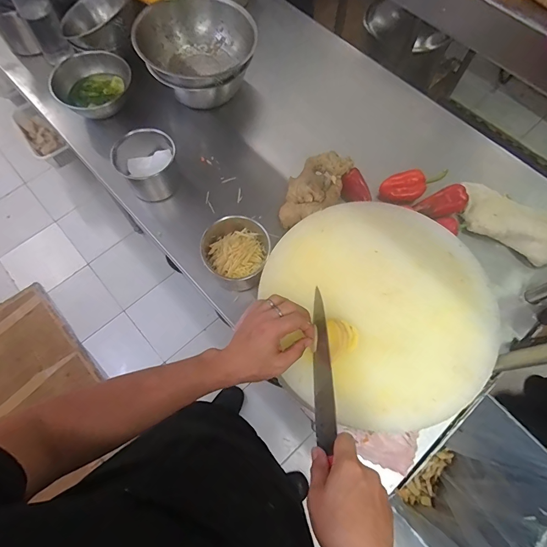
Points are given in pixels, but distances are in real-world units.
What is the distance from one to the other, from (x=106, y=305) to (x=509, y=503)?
1.585 m

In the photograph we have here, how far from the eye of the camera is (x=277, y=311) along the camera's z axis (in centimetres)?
47.4

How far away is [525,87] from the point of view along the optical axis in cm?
181.6

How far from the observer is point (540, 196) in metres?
0.735

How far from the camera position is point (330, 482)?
0.349 m

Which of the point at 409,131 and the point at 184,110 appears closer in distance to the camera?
the point at 184,110

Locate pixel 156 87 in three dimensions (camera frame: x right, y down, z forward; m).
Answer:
(-0.258, -0.408, 0.765)

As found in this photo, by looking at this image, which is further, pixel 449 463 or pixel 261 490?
pixel 449 463

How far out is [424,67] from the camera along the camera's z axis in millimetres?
1356

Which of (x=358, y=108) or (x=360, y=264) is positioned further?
(x=358, y=108)

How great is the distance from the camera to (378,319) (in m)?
0.522

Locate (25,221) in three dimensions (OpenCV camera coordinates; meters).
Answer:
(-1.171, -0.245, 1.604)

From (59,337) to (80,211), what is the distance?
1.934ft

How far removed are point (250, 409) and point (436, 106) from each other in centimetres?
116.7

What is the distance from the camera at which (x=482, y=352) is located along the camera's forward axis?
0.505 m

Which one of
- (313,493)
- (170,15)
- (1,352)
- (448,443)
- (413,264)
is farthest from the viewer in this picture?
(1,352)

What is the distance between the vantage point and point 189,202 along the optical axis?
750 mm

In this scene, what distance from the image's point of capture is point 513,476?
0.818 meters

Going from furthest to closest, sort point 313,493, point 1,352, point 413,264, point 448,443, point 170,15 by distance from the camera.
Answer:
point 1,352 > point 448,443 > point 170,15 > point 413,264 > point 313,493

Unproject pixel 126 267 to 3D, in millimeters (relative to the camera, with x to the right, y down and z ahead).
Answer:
(-690, -27, 1602)

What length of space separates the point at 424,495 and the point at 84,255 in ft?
5.207

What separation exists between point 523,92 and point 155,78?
1937mm

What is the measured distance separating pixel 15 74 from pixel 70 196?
0.824 meters
